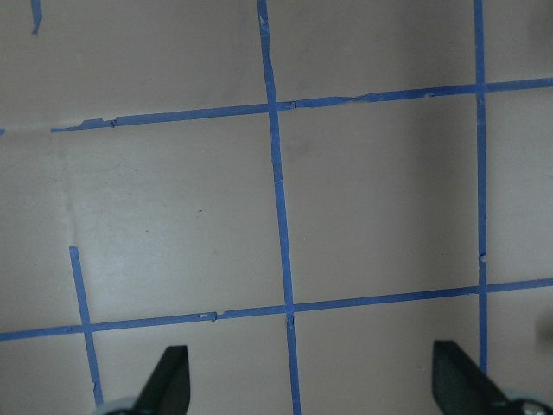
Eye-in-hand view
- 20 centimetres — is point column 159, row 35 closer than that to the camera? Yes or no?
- No
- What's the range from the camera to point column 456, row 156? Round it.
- 47 centimetres
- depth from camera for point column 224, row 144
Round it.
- 46 centimetres
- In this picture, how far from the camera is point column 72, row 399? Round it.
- 50 centimetres
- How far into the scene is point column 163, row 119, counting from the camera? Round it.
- 45 centimetres
